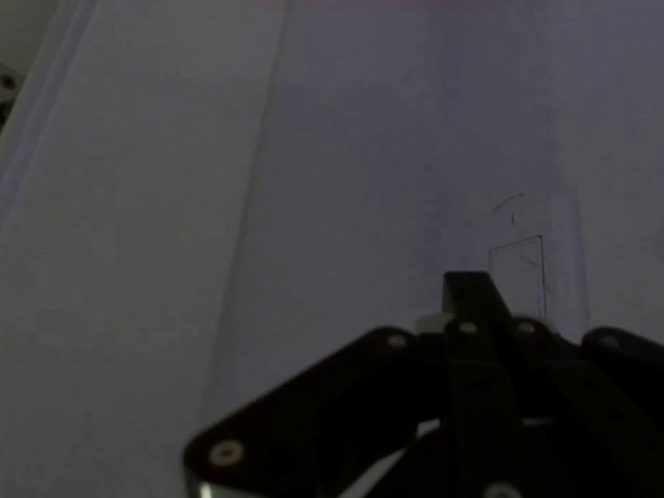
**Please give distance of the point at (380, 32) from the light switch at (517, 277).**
roughly 18.7cm

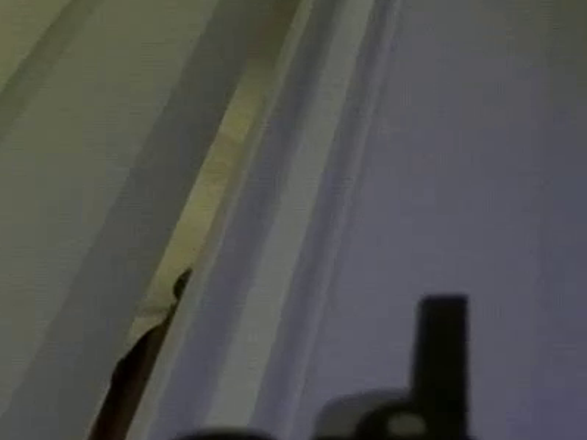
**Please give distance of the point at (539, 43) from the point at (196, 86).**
roughly 17.8cm

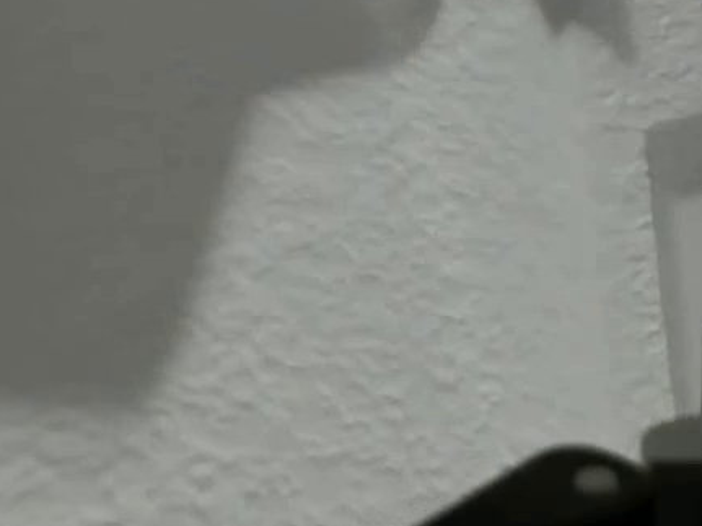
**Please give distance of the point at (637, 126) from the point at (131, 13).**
roughly 10.5cm

